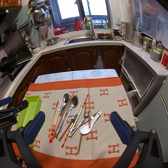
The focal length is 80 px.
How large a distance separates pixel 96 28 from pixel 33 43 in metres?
1.11

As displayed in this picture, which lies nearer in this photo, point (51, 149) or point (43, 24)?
point (51, 149)

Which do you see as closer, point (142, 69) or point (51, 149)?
point (51, 149)

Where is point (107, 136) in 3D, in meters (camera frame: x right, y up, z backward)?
(0.101, -0.214, -0.261)

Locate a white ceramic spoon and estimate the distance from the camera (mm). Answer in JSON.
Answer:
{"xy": [86, 128], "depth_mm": 291}

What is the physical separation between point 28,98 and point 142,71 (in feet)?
3.10

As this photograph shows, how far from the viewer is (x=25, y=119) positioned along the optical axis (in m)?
0.33

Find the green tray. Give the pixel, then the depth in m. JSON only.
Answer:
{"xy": [33, 102], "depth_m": 0.421}

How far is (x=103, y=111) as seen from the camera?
1.156 ft

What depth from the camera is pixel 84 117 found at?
334 millimetres

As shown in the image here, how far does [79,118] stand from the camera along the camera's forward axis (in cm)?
33.7

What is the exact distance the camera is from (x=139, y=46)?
0.72 meters

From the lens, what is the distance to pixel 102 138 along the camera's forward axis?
0.26 meters

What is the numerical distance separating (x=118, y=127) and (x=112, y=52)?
1026mm

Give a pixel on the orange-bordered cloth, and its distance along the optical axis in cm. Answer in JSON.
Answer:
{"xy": [103, 152], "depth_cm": 21.2}

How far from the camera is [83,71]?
0.61 meters

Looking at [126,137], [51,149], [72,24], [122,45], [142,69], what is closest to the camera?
[126,137]

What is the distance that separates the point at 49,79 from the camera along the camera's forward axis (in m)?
0.58

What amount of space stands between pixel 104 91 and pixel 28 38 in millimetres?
1206

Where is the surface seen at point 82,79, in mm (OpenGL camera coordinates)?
(-9, 28, -526)
